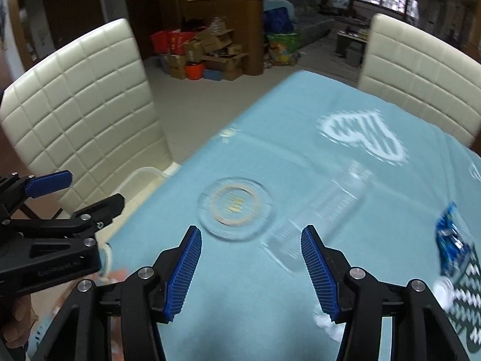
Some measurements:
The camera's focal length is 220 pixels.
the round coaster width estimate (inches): 3.4
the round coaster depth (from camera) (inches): 10.1
